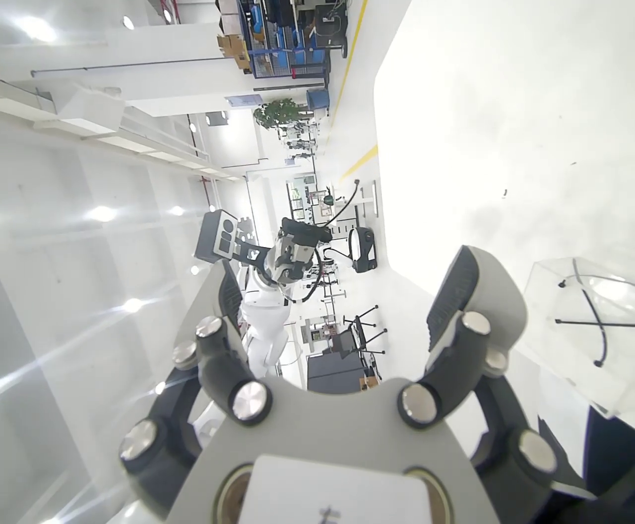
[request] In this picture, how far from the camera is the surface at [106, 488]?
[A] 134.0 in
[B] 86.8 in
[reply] A
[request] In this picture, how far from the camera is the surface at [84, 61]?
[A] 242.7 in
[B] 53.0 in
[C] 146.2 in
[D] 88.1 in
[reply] C
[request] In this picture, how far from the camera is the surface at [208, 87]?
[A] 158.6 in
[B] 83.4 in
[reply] A
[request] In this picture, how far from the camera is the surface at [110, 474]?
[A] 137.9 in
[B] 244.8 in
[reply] A
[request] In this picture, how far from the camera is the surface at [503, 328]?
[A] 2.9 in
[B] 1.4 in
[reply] A
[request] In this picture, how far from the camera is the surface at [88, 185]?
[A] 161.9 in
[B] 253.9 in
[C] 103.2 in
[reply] A
